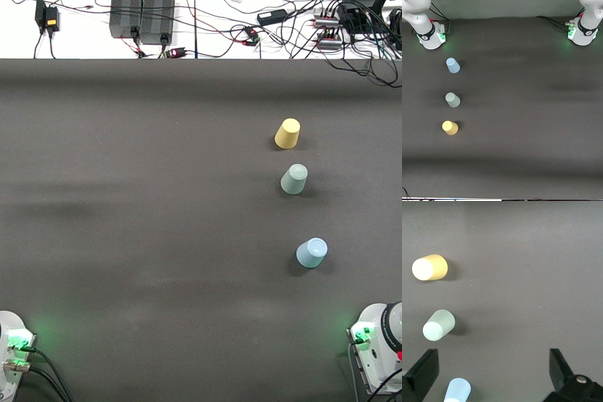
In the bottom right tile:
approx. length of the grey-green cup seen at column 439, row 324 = 10.6 cm
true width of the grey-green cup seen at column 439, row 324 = 6.5 cm
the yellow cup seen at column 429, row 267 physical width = 10.4 cm
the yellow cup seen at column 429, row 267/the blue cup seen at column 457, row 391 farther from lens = The blue cup
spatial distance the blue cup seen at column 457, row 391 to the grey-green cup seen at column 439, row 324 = 23.2 cm
